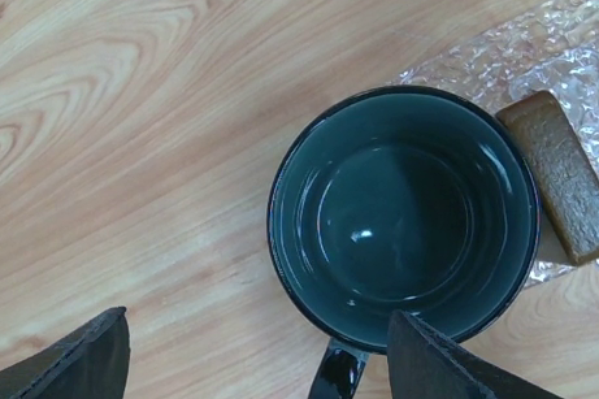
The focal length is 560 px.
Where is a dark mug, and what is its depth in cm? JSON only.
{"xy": [407, 205], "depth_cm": 26.8}
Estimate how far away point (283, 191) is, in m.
0.20
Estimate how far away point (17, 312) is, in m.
0.33
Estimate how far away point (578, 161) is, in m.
0.18
